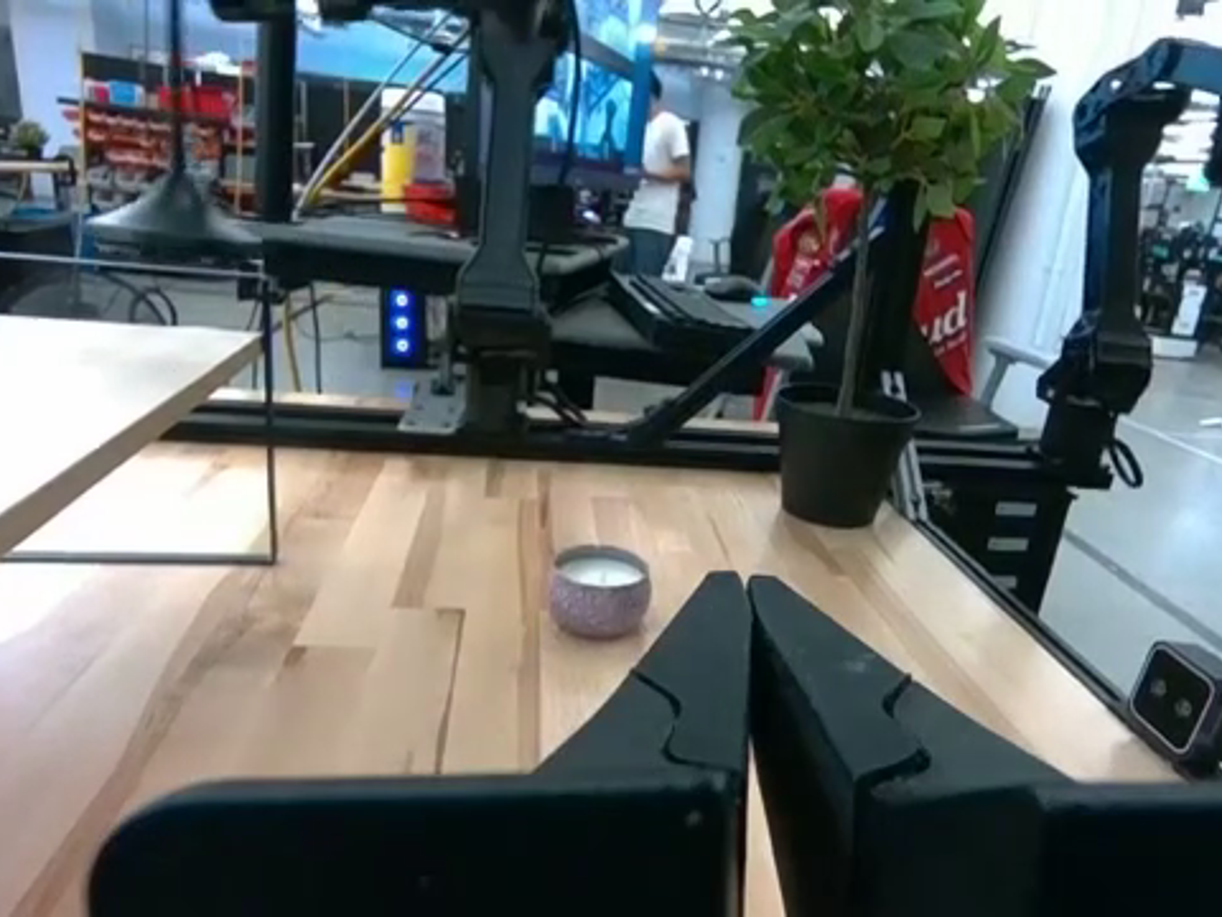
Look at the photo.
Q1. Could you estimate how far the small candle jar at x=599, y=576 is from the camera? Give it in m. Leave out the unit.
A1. 0.572

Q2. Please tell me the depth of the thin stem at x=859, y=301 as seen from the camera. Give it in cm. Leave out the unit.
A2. 77.2

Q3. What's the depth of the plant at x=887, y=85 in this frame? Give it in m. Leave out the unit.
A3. 0.663

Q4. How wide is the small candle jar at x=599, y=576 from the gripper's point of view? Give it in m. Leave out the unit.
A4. 0.068

